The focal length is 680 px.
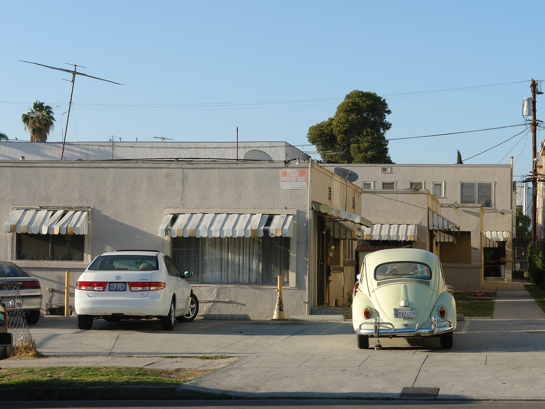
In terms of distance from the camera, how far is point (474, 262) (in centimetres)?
3376

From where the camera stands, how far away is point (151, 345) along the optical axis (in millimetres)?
12521

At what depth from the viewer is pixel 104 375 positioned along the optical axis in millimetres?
8934

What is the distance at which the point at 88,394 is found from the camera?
8.29 metres

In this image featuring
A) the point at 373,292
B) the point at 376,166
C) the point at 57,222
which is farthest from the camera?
the point at 376,166

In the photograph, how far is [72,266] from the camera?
1849cm

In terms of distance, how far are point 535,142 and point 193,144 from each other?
22.2 meters

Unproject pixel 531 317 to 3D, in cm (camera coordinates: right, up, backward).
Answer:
(721, -314, -1902)

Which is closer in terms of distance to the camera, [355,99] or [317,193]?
[317,193]

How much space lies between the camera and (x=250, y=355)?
11.1 m

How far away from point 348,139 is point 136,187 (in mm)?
43048

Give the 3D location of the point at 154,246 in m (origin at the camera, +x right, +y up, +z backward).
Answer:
(-3.20, -1.13, -18.37)

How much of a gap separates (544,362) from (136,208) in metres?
11.8

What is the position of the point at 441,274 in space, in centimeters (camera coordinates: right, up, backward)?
(317, -130, -1272)

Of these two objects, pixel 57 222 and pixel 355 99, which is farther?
pixel 355 99

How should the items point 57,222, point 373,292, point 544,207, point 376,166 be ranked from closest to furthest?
point 373,292 < point 57,222 < point 376,166 < point 544,207

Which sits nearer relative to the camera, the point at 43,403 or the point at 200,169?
the point at 43,403

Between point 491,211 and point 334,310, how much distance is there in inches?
990

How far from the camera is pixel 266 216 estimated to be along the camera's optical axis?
1775 cm

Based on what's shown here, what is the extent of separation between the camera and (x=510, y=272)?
1679 inches

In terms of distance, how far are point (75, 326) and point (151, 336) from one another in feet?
8.00

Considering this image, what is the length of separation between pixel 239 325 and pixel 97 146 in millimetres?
33936

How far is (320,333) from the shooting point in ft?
46.9
